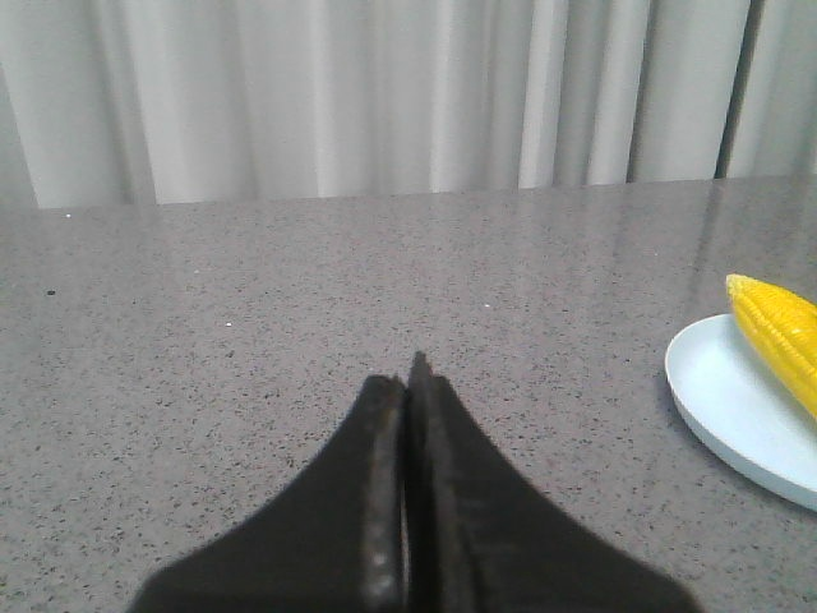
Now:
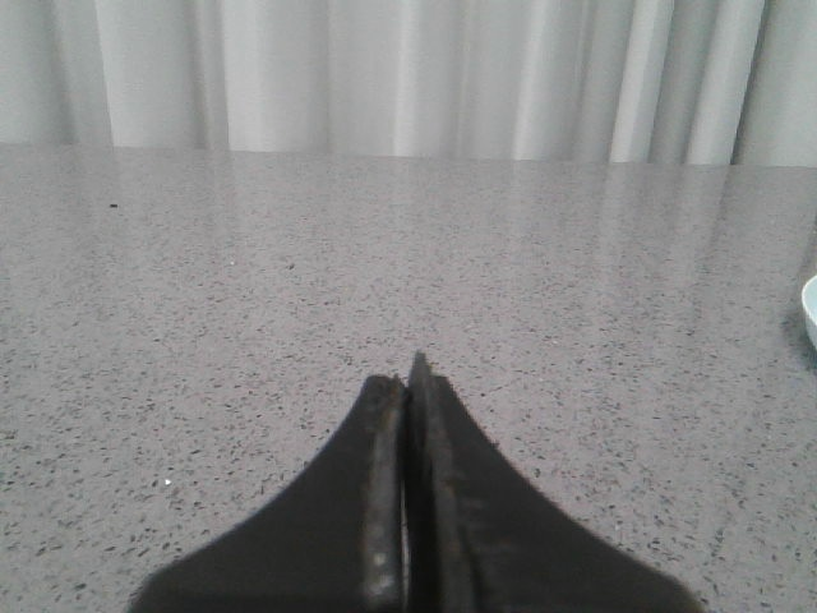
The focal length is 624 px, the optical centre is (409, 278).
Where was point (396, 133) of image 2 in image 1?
[319, 174]
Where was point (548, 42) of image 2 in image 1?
[454, 83]
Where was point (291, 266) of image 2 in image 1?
[230, 350]
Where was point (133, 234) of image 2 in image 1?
[74, 325]
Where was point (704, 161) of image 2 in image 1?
[603, 181]
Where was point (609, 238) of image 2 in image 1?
[516, 284]
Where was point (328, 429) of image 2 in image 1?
hidden
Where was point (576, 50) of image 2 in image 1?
[480, 87]
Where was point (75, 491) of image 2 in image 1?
out of view
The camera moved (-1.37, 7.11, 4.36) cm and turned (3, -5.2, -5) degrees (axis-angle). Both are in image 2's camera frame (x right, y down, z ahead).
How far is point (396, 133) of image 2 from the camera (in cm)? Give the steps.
In image 1: (319, 174)
Lens distortion: small
Corrected for the turn = (319, 174) rotated by (-3, 5.2, 5) degrees = (384, 203)
Parallax in y = 203 − 133 = 70 px
Pixels from centre = 203 − 278 = -75 px
Depth = (focal length × move down − pixels from centre × move ahead) ÷ parallax = (624 × 7.11 − (-75) × 4.36) ÷ 70 = (4436.64 − (-327)) ÷ 70 = 4763.64 ÷ 70 = 68.1 cm
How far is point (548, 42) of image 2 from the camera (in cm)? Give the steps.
In image 1: (454, 83)
Lens distortion: small
Corrected for the turn = (454, 83) rotated by (-3, 5.2, 5) degrees = (526, 123)
Parallax in y = 123 − 42 = 81 px
Pixels from centre = 123 − 278 = -155 px
Depth = (focal length × move down − pixels from centre × move ahead) ÷ parallax = (624 × 7.11 − (-155) × 4.36) ÷ 81 = (4436.64 − (-675.8)) ÷ 81 = 5112.44 ÷ 81 = 63.1 cm
